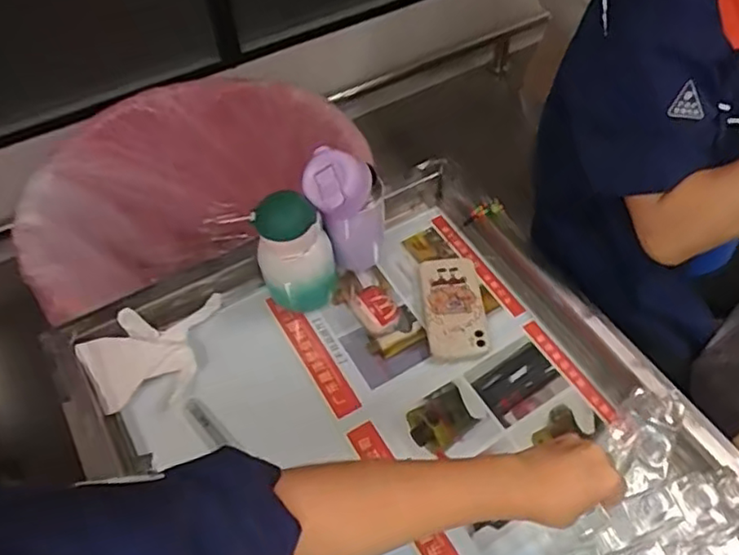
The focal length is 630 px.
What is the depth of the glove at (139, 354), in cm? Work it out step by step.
Opposite edges: (77, 344), (218, 310)
Actual size parallel to the image plane ~ 17.9 cm
Apparent size = sqrt((218 - 77)**2 + (344 - 310)**2) = 145 px
Distance = focal length * actual size / apparent size = 630 * 17.9 / 145 = 77.8 cm
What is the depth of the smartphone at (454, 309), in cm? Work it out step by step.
Opposite edges: (447, 258), (461, 360)
Actual size parallel to the image plane ~ 13.5 cm
Apparent size = sqrt((461 - 447)**2 + (360 - 258)**2) = 103 px
Distance = focal length * actual size / apparent size = 630 * 13.5 / 103 = 82.6 cm
